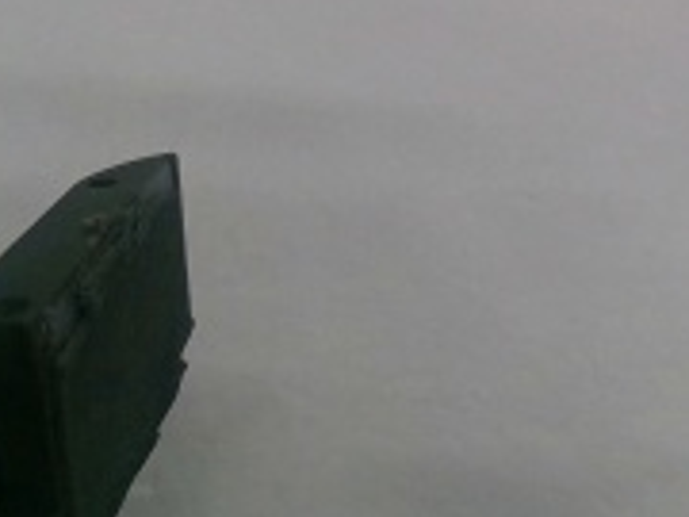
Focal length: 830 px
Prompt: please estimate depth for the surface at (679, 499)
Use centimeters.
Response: 12.7

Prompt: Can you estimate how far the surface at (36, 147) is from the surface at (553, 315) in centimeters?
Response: 9.1

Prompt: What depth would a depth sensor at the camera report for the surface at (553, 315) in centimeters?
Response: 14.1

